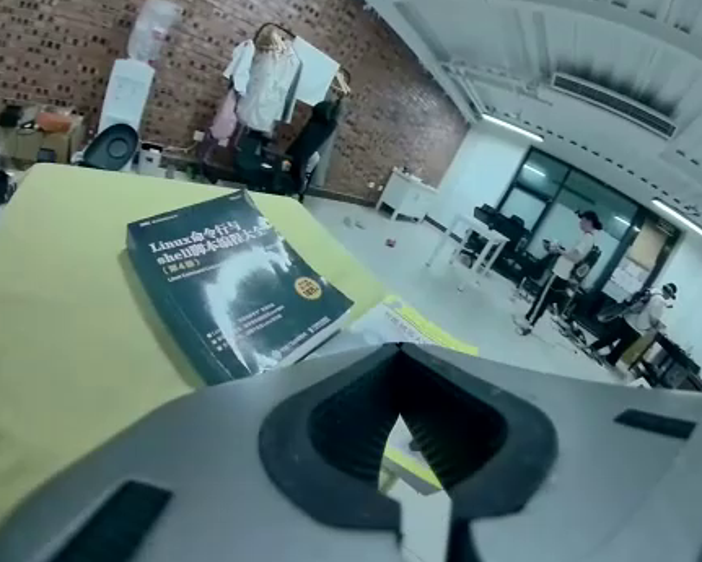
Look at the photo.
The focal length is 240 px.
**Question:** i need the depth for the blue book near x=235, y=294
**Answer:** The blue book near x=235, y=294 sits 26 cm from the camera.

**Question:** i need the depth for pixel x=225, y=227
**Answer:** Pixel x=225, y=227 sits 32 cm from the camera.

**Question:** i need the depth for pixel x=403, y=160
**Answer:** Pixel x=403, y=160 sits 383 cm from the camera.

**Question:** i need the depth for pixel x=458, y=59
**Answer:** Pixel x=458, y=59 sits 254 cm from the camera.

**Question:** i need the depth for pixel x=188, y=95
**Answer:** Pixel x=188, y=95 sits 162 cm from the camera.

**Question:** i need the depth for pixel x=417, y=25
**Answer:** Pixel x=417, y=25 sits 209 cm from the camera.

